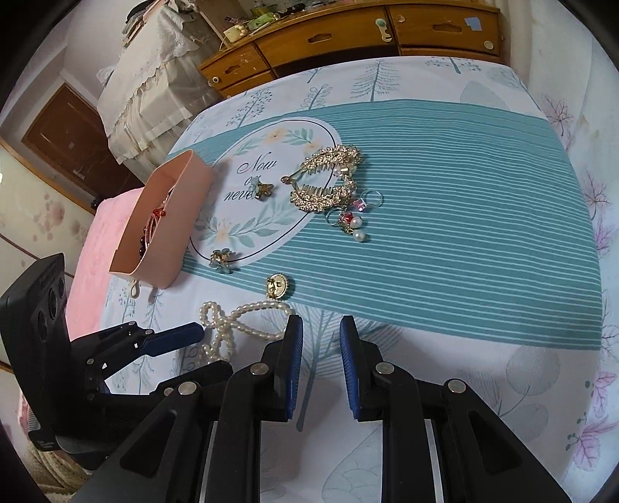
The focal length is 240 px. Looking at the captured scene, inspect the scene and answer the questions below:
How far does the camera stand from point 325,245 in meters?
0.172

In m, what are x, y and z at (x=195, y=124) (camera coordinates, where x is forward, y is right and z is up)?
(0.421, -0.290, 0.331)

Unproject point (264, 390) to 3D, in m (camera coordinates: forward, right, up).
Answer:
(0.072, -0.019, -0.042)

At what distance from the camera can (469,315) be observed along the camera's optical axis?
0.118 meters

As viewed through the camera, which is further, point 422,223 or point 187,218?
point 187,218

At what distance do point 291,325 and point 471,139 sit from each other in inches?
8.28

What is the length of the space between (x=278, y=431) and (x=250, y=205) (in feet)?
0.648

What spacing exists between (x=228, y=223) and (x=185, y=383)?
185mm

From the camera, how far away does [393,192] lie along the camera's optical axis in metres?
0.166

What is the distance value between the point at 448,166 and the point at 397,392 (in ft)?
0.554

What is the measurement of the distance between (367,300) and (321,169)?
125mm

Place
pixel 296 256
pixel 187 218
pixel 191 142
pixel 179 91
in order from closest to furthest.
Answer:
pixel 296 256 → pixel 187 218 → pixel 191 142 → pixel 179 91

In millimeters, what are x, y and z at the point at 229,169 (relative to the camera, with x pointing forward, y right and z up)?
(264, -113, 122)

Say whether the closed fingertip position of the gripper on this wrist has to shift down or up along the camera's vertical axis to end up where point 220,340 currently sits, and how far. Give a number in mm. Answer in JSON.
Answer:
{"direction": "down", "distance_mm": 24}

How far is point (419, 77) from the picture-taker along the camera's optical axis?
210mm

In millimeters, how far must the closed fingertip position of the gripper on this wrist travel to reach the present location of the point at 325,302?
30

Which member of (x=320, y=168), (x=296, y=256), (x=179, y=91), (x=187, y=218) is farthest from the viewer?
(x=179, y=91)

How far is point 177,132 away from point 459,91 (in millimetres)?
1453

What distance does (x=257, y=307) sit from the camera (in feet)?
0.567

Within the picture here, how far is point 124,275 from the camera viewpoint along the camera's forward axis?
0.669ft

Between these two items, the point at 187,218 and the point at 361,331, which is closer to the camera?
the point at 361,331

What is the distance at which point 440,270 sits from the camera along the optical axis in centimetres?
13.4

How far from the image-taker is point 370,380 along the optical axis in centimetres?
7.5

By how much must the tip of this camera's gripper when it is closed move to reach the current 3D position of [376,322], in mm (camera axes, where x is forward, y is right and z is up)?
(9, 33, 2)

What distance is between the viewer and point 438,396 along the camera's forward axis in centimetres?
6.6

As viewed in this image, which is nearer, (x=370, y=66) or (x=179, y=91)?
(x=370, y=66)

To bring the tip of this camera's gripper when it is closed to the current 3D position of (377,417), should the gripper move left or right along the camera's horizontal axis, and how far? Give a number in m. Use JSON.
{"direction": "right", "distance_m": 0.019}
